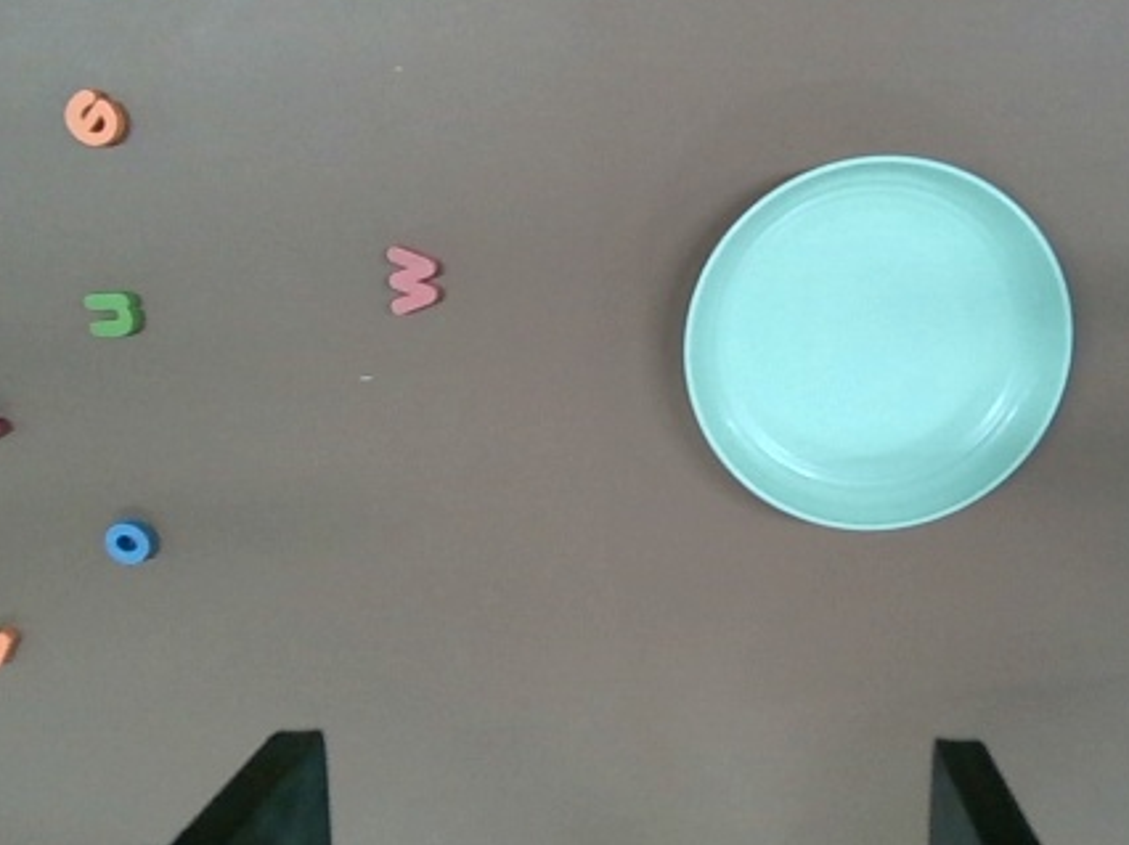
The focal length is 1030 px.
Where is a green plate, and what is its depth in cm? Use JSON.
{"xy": [878, 343], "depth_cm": 54.3}
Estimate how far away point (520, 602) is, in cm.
59.5
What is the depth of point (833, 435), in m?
0.56
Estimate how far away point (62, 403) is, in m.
0.56
